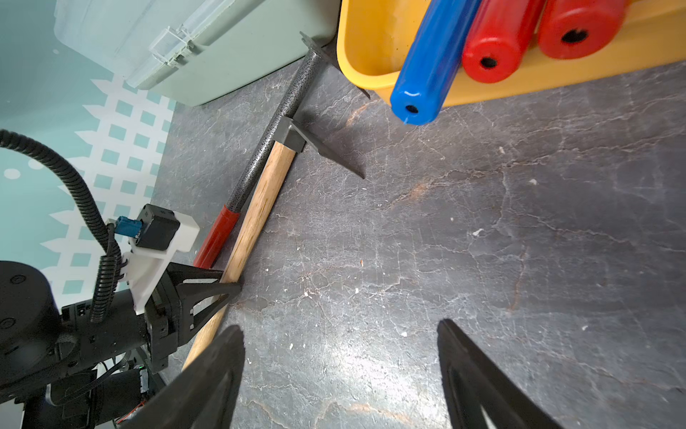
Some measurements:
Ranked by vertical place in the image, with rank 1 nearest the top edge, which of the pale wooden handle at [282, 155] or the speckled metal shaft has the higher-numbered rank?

the pale wooden handle

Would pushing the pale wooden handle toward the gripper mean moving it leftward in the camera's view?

no

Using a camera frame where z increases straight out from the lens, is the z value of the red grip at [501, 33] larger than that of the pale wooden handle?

no

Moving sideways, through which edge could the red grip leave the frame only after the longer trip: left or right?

left

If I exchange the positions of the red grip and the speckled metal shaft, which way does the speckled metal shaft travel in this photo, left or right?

right

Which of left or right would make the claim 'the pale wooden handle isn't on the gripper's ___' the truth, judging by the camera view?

right

